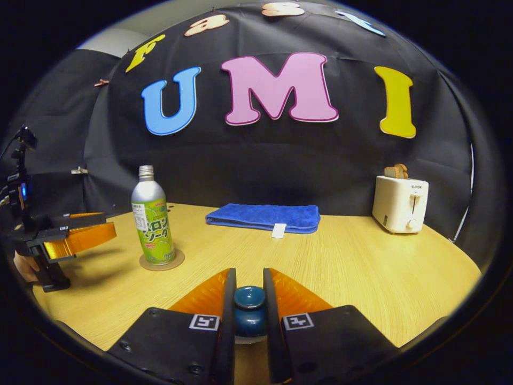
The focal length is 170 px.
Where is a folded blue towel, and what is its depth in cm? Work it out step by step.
Pixel: (263, 216)
Edge pixels: (205, 220), (319, 222)
Apparent size = √((319 - 205)² + (222 - 220)²) = 114 px
Real size ≈ 37.6 cm
Depth = focal length · real size / apparent size = 170 · 37.6 / 114 = 56.1 cm
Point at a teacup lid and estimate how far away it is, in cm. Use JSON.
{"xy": [249, 303], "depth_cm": 9.1}
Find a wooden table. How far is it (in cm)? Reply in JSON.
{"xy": [360, 267], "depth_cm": 25.1}
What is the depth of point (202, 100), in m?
0.568
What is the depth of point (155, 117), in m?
0.641
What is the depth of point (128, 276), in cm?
22.9
